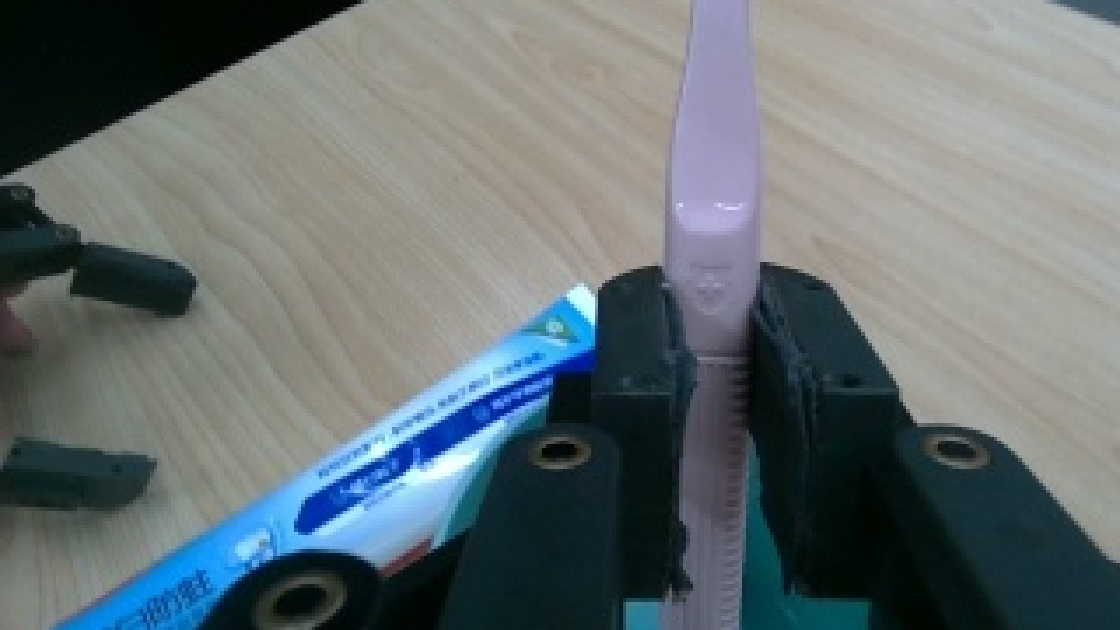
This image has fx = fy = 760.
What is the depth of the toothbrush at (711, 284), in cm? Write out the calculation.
Physical size ~ 1.0 cm
Edges: (670, 284), (754, 285)
Size in pixels = sqrt((754 - 670)**2 + (285 - 284)**2) = 84 px
Distance from the camera = focal length * physical size / size in pixels = 760 * 1.0 / 84 = 9.0 cm
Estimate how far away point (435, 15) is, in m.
0.439
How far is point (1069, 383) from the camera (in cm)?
25.2
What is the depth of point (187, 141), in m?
0.389
